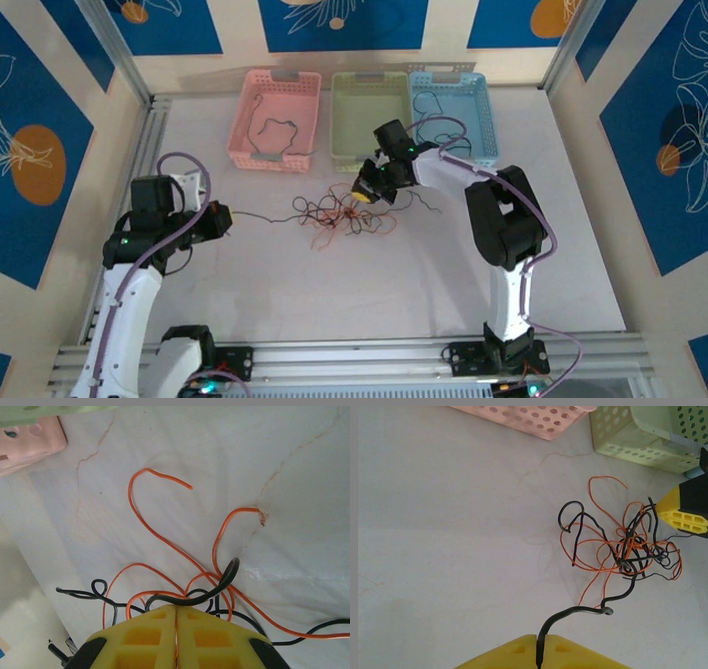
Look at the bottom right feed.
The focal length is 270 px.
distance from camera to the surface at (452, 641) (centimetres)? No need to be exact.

That's 24 centimetres.

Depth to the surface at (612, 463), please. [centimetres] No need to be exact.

40 centimetres from the camera.

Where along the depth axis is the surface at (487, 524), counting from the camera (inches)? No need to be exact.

Close to 11 inches.

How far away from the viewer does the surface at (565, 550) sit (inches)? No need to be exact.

Estimated at 13 inches.

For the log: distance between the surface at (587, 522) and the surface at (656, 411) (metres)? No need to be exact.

Estimated: 0.29 metres.

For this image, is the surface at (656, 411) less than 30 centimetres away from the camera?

No.

